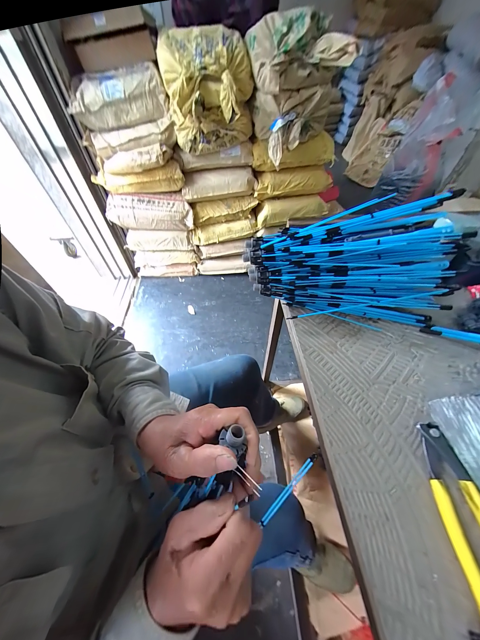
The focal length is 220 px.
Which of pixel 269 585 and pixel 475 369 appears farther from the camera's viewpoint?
pixel 269 585

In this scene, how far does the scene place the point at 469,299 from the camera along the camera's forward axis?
0.430 metres

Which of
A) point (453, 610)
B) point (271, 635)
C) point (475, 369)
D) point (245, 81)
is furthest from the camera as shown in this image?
point (245, 81)

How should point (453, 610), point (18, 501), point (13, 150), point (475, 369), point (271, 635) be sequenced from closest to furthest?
1. point (18, 501)
2. point (453, 610)
3. point (475, 369)
4. point (271, 635)
5. point (13, 150)

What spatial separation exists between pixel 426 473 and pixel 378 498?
0.224ft

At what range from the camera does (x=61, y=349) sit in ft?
0.752

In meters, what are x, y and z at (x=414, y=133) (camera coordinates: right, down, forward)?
(1.324, -1.410, 1.649)

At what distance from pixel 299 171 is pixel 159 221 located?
833 mm

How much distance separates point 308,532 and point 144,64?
1720mm

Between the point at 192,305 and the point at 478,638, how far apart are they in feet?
4.546

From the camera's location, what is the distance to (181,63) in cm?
82.2

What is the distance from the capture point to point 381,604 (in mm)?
195

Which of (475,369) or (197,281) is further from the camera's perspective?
(197,281)

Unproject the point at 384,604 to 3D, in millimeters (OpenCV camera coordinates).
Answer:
(129, 254, 194)

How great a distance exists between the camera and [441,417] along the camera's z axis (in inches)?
11.42

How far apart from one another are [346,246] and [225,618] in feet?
1.318

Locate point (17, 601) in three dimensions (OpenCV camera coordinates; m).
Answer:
(-0.145, 0.184, 0.142)

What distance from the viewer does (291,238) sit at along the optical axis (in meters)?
0.346

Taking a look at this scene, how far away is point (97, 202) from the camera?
1165 millimetres

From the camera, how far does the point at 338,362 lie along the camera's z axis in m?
0.344

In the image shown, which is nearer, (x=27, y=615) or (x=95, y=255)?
(x=27, y=615)

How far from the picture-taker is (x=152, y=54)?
33.80 inches

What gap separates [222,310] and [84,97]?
3.623ft
